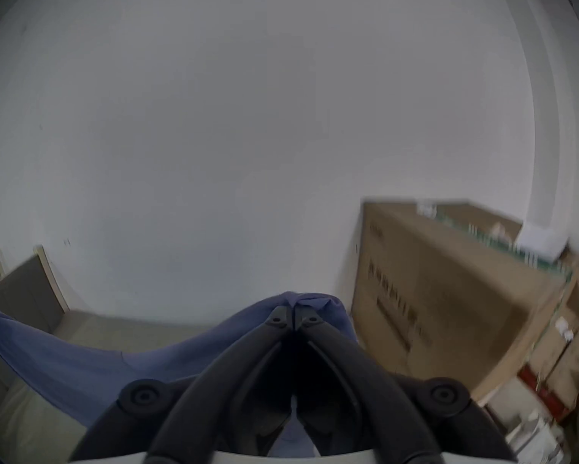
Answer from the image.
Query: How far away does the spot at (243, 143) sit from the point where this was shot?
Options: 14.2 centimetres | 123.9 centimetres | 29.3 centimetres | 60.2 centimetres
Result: 60.2 centimetres
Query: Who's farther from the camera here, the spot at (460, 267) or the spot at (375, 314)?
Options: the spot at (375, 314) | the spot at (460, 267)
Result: the spot at (375, 314)
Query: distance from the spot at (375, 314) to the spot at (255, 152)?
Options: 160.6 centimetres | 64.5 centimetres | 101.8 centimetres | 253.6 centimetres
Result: 64.5 centimetres
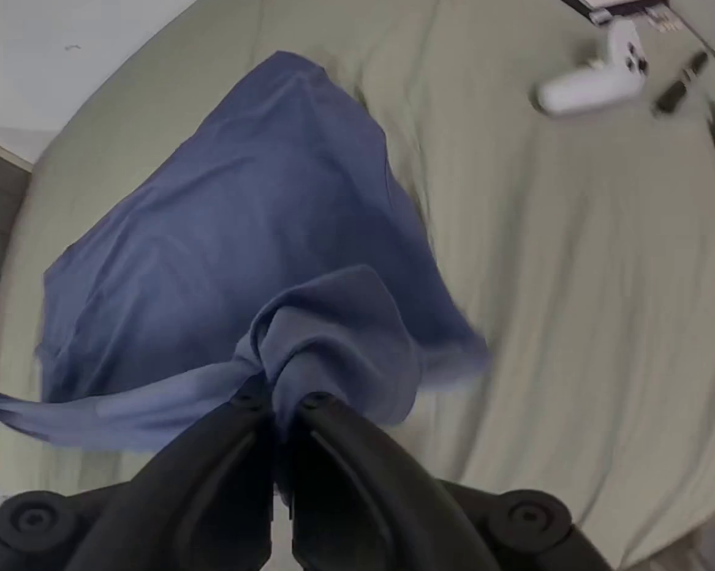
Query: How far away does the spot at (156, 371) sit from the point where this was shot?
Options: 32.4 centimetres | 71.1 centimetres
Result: 32.4 centimetres
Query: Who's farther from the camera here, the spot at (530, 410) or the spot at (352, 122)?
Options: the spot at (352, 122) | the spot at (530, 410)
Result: the spot at (352, 122)
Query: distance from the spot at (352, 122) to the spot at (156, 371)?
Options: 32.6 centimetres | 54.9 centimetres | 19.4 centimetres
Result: 32.6 centimetres
